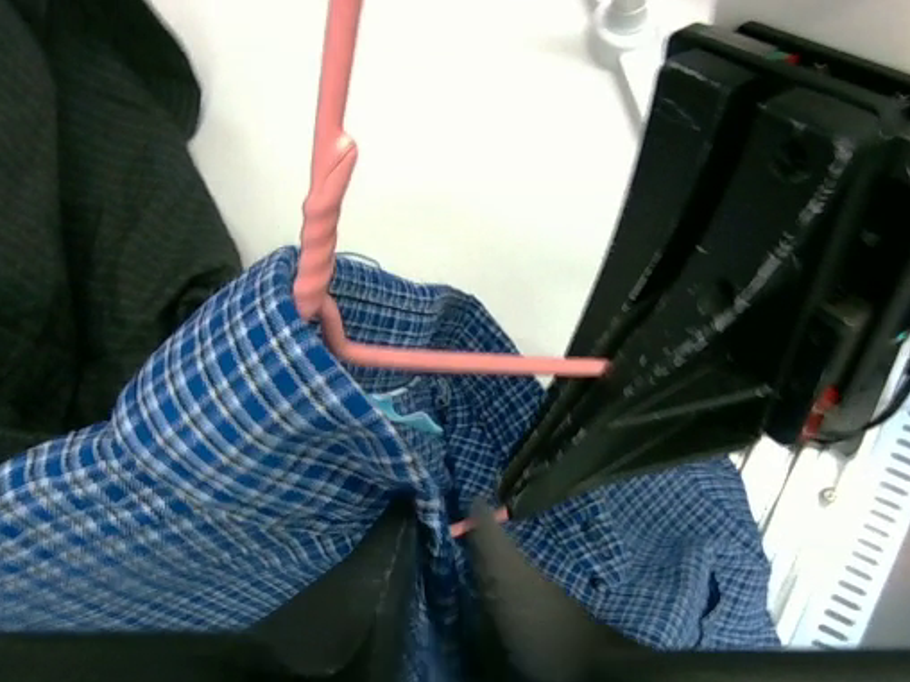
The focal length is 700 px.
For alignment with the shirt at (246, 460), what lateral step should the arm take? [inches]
left 1.4 in
